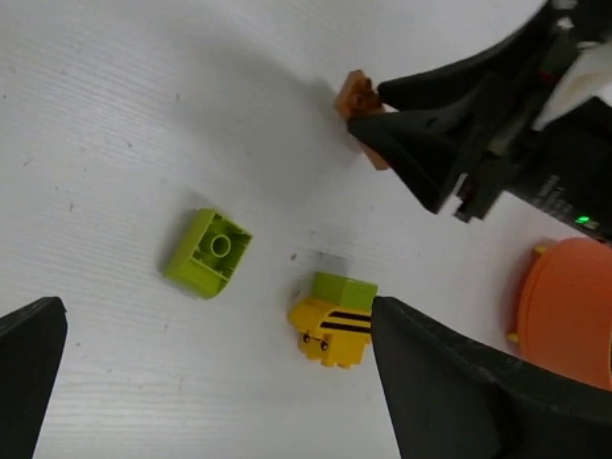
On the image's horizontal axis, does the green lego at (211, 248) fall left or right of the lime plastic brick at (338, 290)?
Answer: Left.
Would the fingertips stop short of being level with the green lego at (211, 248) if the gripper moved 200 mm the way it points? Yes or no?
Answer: No.
